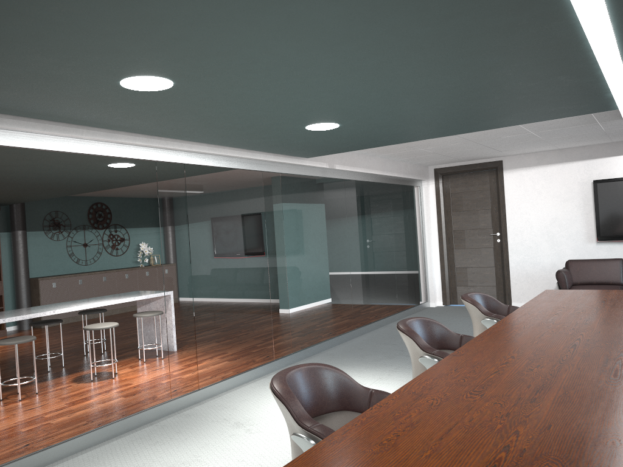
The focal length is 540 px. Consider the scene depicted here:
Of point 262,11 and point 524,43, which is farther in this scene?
point 524,43

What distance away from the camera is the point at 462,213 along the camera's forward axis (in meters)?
8.23

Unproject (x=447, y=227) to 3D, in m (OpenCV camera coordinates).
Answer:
(2.11, -0.09, 8.36)

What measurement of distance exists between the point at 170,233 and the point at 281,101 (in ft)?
5.09

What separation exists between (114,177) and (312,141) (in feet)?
8.74

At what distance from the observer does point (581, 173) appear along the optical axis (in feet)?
23.9

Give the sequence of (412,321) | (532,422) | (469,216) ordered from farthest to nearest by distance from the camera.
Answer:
(469,216), (412,321), (532,422)

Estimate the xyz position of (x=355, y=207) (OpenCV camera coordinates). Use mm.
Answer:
(529, -322, 6561)

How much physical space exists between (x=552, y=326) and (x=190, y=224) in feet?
8.91

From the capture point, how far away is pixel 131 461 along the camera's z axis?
3162 millimetres

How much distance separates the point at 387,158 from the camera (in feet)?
23.5

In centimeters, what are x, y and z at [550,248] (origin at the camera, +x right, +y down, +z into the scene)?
(334, 21, 752)

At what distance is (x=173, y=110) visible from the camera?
3158 millimetres

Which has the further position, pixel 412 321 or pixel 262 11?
pixel 412 321

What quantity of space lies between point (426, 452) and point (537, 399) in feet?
1.76

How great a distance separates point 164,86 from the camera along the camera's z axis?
2.60 meters

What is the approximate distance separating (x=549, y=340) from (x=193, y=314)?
106 inches

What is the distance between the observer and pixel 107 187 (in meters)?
7.04

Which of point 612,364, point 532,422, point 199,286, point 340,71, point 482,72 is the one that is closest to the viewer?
point 532,422

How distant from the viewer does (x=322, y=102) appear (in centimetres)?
319

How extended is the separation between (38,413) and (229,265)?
6.13 ft

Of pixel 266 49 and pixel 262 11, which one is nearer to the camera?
pixel 262 11

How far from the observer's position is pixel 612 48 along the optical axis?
8.09 feet
